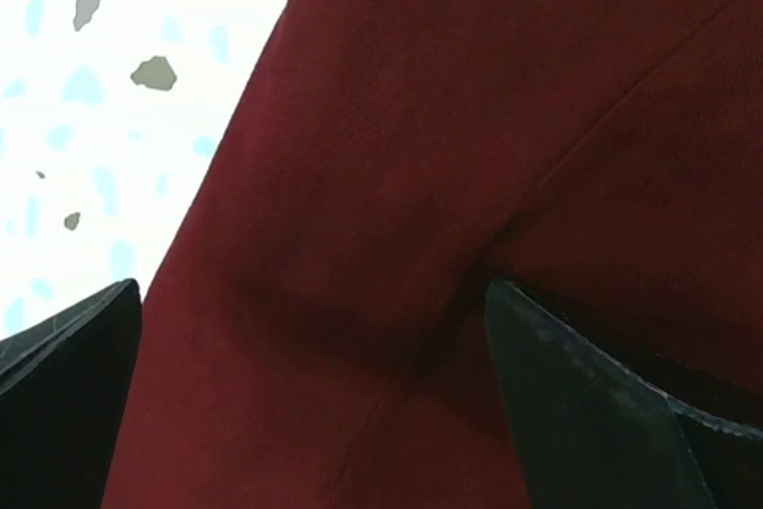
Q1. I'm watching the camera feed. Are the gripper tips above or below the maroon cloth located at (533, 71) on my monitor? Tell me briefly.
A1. In the image, the gripper tips are below the maroon cloth located at (533, 71).

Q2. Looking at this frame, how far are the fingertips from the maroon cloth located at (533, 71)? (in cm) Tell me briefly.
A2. About 6.9 centimeters.

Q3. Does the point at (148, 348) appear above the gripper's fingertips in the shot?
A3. No.

